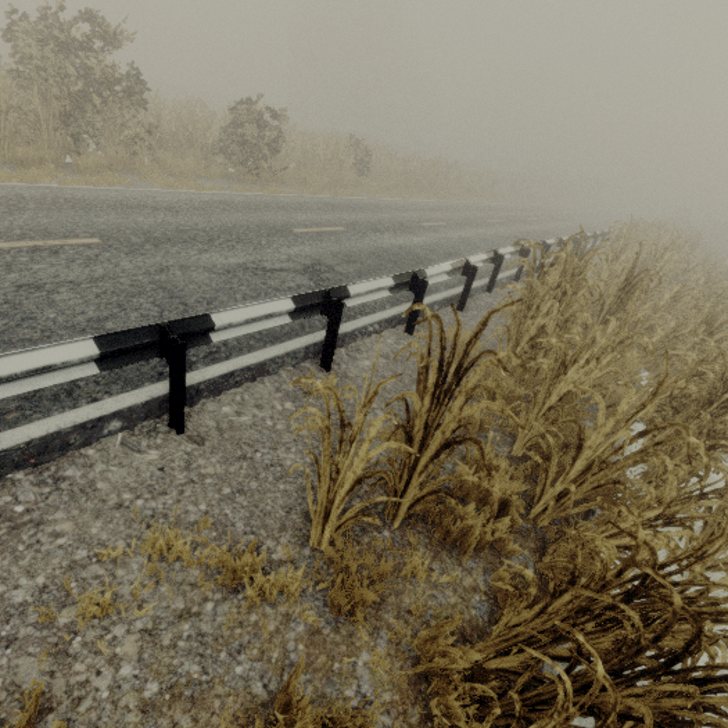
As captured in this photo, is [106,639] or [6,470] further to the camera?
[6,470]

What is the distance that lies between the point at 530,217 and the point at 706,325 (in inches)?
747

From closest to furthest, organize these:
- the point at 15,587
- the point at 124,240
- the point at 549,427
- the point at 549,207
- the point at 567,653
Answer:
the point at 567,653 < the point at 15,587 < the point at 549,427 < the point at 124,240 < the point at 549,207

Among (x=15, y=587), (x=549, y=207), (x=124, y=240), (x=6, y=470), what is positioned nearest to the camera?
(x=15, y=587)

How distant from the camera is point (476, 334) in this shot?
268cm

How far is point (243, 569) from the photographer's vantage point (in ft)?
9.30

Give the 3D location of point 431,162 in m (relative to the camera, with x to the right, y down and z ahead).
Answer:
(3.97, -11.52, 25.65)

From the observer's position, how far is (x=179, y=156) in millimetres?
15757

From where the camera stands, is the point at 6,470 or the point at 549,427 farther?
the point at 549,427

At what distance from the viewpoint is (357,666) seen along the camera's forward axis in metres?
2.58

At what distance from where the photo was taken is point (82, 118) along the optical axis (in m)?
12.5

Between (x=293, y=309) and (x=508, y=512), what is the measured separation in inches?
115

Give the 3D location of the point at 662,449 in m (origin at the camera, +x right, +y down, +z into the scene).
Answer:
(3.57, 1.03, 5.12)

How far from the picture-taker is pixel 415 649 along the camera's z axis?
274 centimetres

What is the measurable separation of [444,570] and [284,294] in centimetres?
469

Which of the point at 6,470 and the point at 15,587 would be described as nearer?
the point at 15,587

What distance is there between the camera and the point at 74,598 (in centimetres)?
260

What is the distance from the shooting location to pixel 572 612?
7.55 ft

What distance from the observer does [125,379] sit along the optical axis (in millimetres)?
4210

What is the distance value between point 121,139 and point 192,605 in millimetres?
14212

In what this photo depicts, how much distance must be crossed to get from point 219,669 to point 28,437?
7.39 feet

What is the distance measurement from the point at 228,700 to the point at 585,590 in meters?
1.96

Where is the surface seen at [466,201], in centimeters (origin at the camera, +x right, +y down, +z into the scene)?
(583, -911, 2499)
